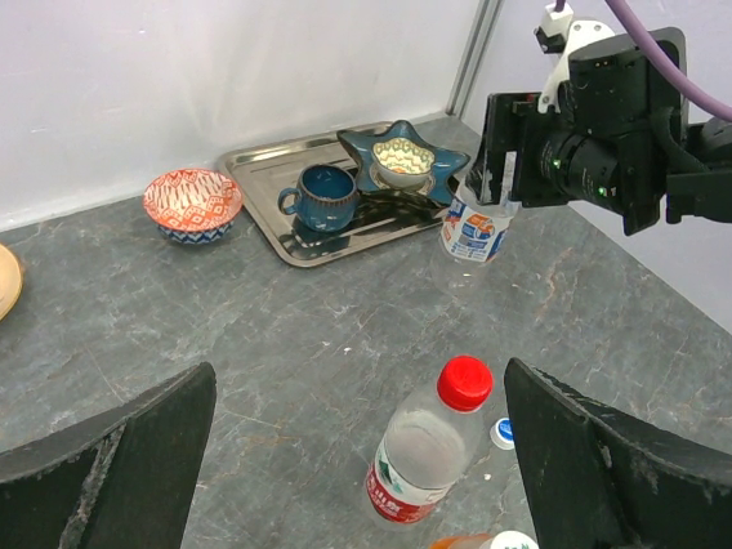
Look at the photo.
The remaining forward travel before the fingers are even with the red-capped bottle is 2.8 in.
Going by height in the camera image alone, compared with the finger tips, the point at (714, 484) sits lower.
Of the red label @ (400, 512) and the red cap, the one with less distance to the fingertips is the red cap.
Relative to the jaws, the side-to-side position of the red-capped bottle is 1.8 in right.
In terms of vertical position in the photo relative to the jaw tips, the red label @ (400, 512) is further down.
